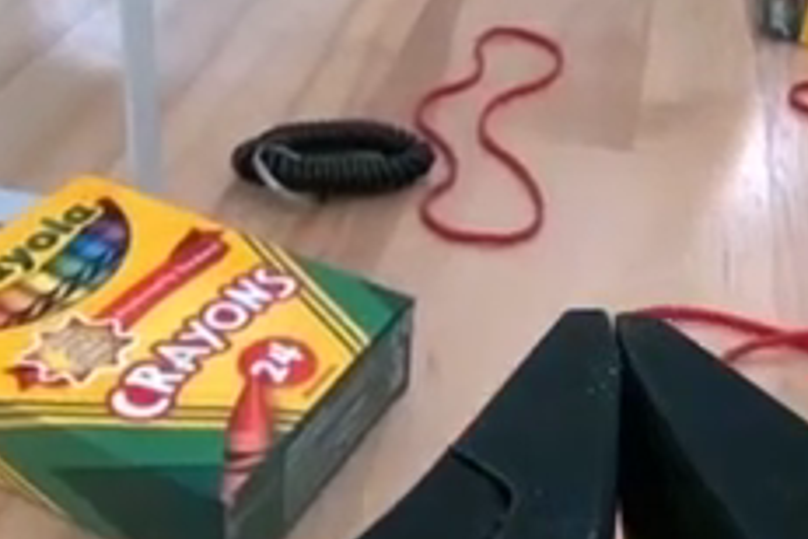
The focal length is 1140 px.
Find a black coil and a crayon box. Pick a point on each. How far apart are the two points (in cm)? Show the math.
Black coil: at (313, 159), depth ≈ 33.8 cm
Crayon box: at (148, 369), depth ≈ 23.0 cm
Offset across the image ≈ 4.7 cm
Depth offset = 33.8 - 23.0 = 10.8 cm
Total distance = √(offset across the image² + depth offset²) = √(4.7² + 10.8²) = 11.8 cm
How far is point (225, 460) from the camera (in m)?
0.211
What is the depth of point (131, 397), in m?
0.223
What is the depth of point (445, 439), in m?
0.261
